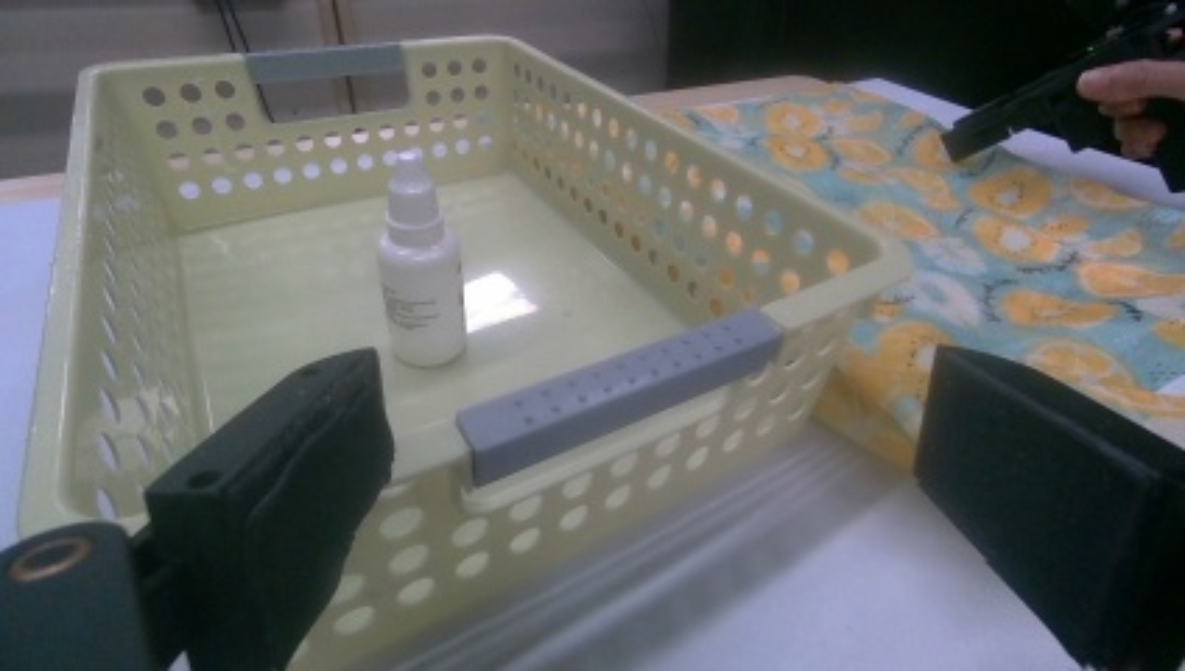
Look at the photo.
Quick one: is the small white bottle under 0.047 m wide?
yes
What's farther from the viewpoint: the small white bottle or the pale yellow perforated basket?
the small white bottle
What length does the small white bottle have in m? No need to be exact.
0.08 m
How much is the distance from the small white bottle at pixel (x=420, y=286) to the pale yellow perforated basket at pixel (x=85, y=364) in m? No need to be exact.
0.11 m
